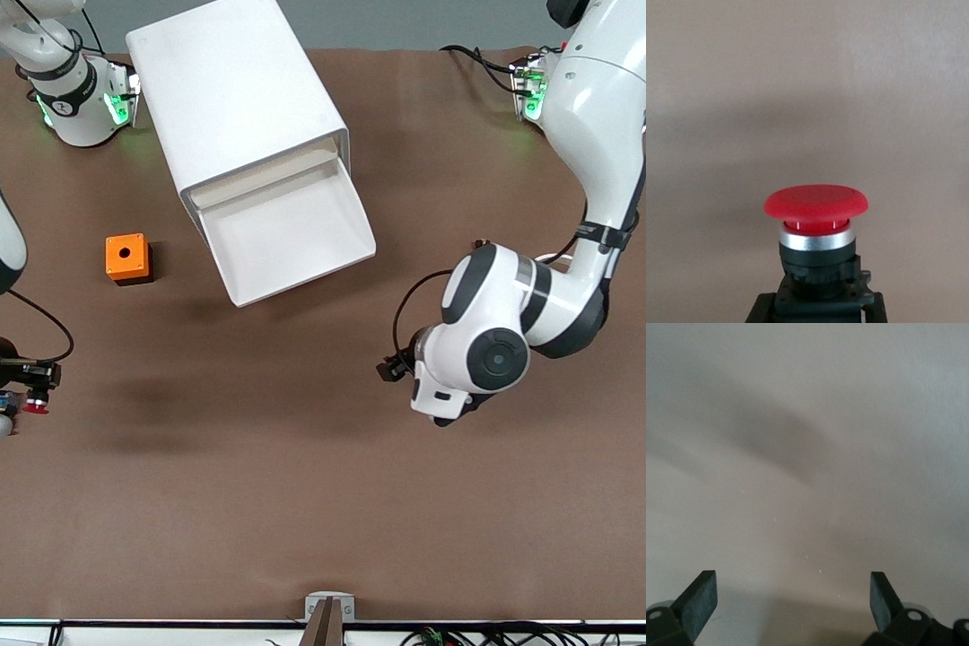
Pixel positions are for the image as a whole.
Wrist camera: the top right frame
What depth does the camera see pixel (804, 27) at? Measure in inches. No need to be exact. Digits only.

13

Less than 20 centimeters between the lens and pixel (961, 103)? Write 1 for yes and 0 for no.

0

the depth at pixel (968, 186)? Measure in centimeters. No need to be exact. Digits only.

33

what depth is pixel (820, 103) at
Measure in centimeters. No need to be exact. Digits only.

33

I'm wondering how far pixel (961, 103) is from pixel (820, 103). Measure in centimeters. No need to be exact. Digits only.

12

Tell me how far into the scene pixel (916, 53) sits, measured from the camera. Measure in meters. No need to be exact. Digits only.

0.31

